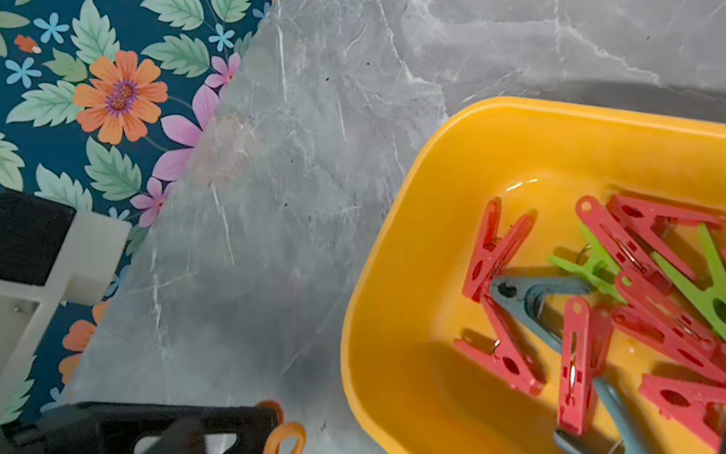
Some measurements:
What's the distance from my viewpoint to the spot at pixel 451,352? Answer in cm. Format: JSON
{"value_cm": 30.6}
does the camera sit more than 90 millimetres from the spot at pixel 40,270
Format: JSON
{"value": true}
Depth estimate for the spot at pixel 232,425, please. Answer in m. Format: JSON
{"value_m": 0.240}
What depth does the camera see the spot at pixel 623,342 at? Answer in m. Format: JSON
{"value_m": 0.242}
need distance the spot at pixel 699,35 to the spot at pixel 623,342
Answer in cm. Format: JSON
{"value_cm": 16.7}
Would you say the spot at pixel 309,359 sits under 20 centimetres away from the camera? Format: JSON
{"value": false}
